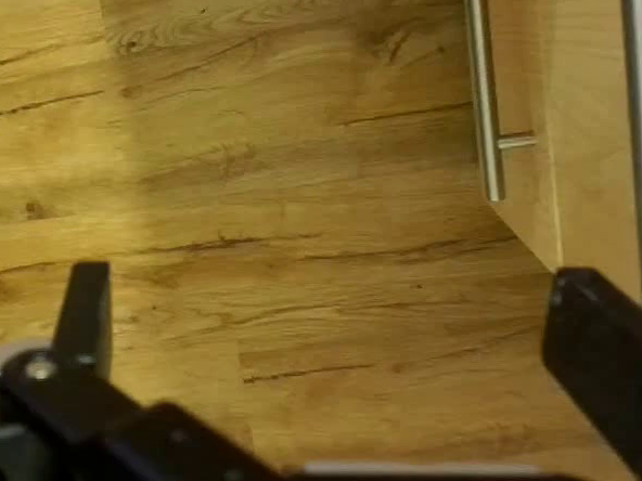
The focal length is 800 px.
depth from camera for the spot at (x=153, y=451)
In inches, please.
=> I'd estimate 3.5 inches.
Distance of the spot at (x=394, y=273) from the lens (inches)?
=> Close to 36.3 inches.
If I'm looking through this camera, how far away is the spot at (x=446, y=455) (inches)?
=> 38.4 inches from the camera.
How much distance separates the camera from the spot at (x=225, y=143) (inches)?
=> It's roughly 35.0 inches from the lens.
